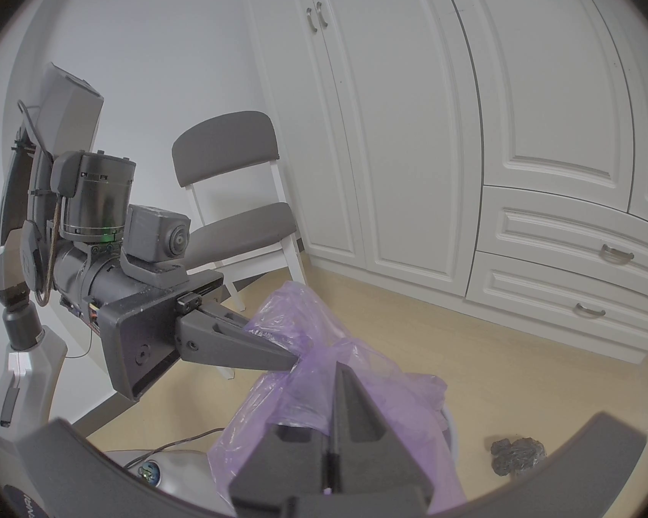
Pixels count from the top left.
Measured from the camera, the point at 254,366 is 10 cm away.
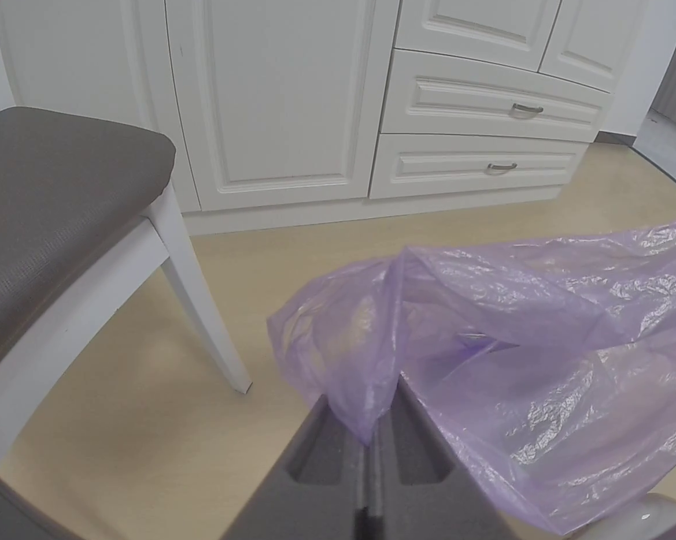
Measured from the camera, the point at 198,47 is 39 cm away.
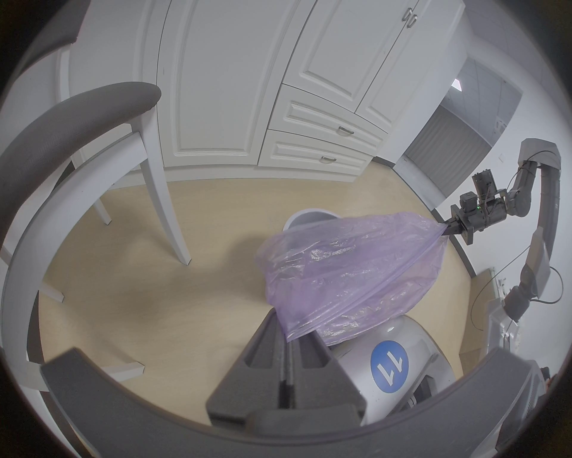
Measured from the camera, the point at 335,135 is 68 cm away.
